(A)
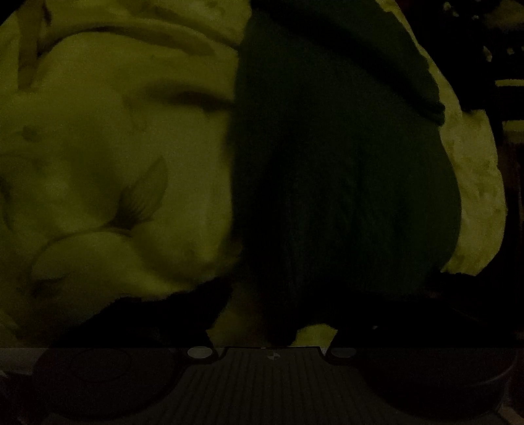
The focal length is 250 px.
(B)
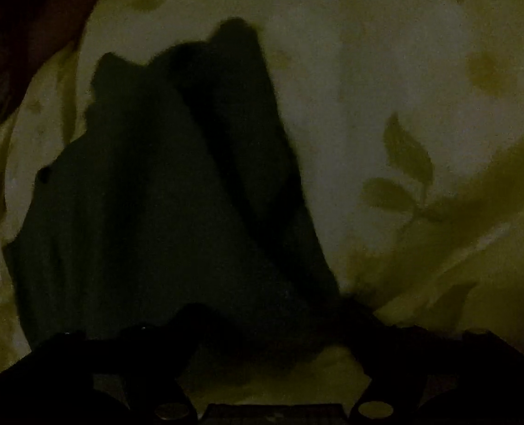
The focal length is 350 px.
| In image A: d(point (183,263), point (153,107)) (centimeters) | 8.0 |
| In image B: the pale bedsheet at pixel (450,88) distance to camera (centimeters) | 11.3 |
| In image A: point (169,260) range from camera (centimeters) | 10.9 |
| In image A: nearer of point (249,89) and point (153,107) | point (153,107) |
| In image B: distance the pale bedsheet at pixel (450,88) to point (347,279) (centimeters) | 9.1 |
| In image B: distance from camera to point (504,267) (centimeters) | 10.5 |
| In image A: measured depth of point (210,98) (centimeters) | 12.8 |
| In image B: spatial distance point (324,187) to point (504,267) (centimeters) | 8.3 |
